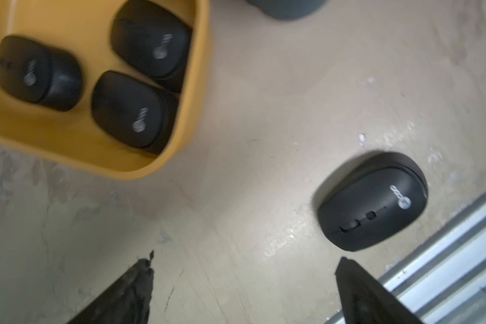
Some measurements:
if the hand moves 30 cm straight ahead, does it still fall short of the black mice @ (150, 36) No
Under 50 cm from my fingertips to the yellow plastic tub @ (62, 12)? Yes
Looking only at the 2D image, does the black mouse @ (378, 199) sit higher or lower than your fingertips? Higher
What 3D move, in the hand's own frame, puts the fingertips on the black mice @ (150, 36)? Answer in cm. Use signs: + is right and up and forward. [-8.3, 9.4, 13.2]
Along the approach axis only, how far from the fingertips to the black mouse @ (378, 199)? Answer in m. 0.074
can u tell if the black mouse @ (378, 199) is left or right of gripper right
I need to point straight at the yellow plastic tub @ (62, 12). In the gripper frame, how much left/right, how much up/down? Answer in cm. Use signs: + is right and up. [-19.0, 11.6]
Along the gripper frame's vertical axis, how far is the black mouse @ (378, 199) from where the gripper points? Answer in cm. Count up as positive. -2.1
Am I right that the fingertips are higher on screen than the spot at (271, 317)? Yes
